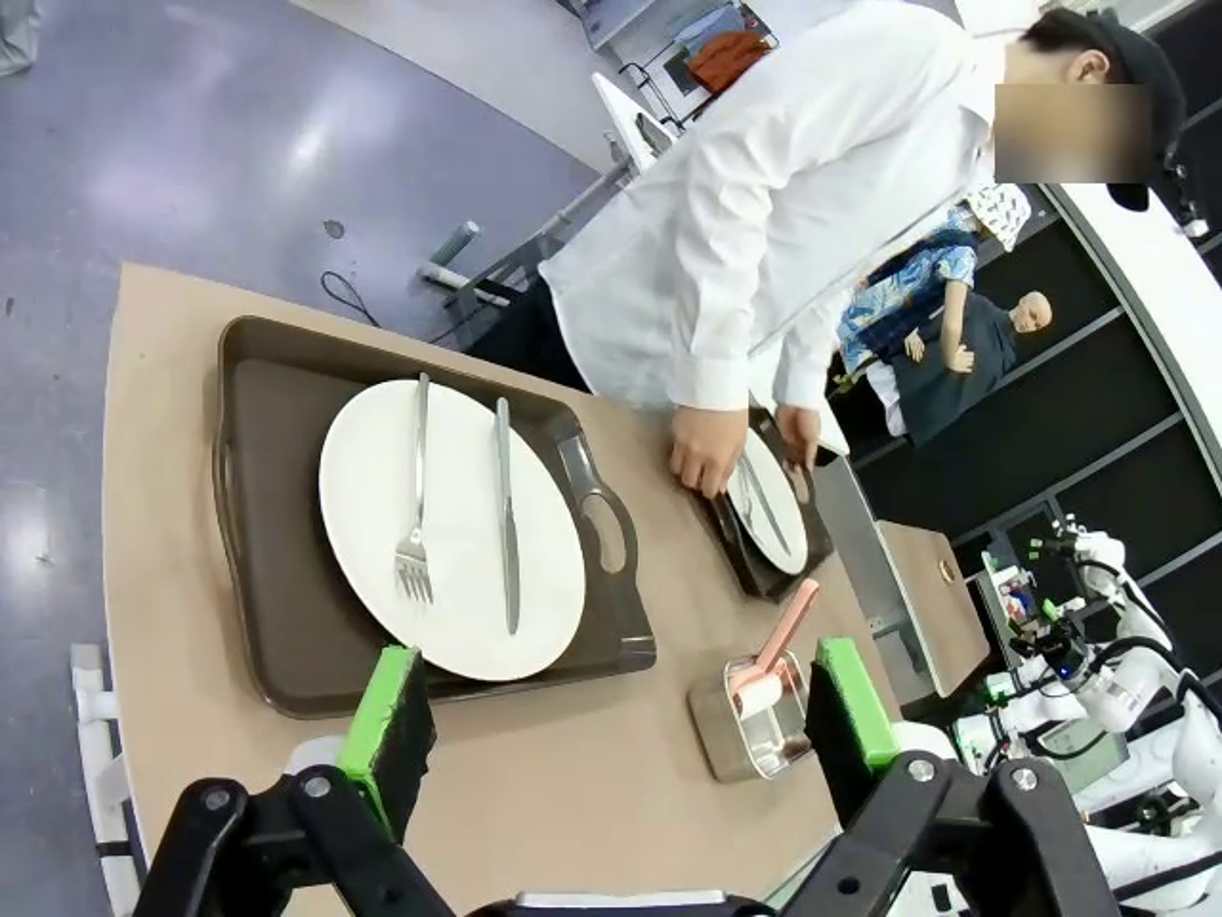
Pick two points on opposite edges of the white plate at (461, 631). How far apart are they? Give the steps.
Real size ≈ 25.2 cm
Edges: (360, 394), (542, 667)
Size in pixels = sqrt((542 - 360)^2 + (667 - 394)^2) = 328 px
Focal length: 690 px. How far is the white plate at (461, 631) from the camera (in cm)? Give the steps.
Distance from the camera = focal length * real size / size in pixels = 690 * 25.2 / 328 = 53.0 cm
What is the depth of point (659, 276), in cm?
82.3
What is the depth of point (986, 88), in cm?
62.6
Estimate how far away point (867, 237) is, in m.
0.770
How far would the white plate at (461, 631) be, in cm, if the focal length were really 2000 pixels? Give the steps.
Distance from the camera = focal length * real size / size in pixels = 2000 * 25.2 / 328 = 153.7 cm
